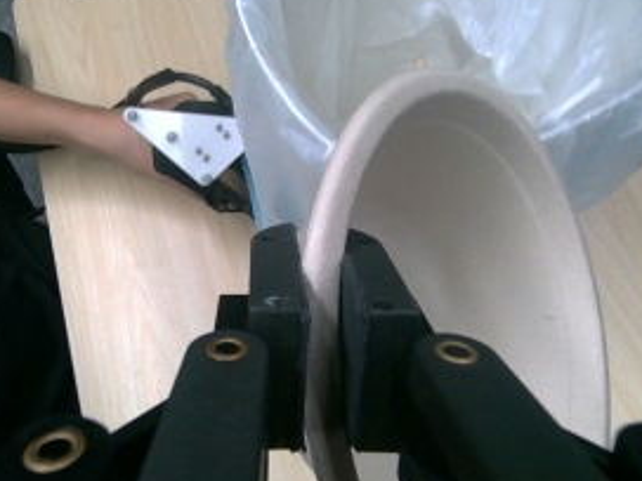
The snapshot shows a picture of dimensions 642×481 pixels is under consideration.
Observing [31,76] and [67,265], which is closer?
[67,265]

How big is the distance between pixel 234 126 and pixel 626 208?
35.6 centimetres

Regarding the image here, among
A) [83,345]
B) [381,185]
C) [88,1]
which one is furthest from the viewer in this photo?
[88,1]

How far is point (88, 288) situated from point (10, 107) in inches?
6.73

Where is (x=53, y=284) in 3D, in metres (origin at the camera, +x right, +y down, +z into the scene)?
(-0.276, 0.045, 0.500)

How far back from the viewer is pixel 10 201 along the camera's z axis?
2.107 feet

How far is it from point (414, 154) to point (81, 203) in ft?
1.299

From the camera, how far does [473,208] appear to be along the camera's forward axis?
19.1 centimetres

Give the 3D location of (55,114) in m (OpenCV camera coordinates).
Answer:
(-0.225, -0.107, 0.409)

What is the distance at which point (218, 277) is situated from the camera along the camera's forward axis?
45.1cm

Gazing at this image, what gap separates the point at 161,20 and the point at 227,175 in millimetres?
271

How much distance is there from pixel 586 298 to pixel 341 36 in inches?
10.01

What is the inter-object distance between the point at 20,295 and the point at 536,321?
47.2 centimetres

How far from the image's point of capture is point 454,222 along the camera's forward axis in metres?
0.193

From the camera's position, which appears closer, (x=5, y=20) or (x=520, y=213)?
(x=520, y=213)

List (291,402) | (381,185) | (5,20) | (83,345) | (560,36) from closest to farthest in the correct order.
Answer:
1. (291,402)
2. (381,185)
3. (560,36)
4. (83,345)
5. (5,20)

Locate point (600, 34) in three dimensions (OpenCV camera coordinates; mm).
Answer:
(151, -113, 295)

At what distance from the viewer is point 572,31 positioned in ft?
1.019

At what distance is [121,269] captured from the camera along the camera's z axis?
1.481ft

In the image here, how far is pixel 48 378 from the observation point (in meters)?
0.470

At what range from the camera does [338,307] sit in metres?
0.095

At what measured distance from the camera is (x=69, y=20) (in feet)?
1.799

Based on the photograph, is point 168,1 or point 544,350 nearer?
point 544,350
